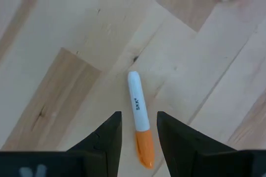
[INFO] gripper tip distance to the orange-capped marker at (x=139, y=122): 1.2 in
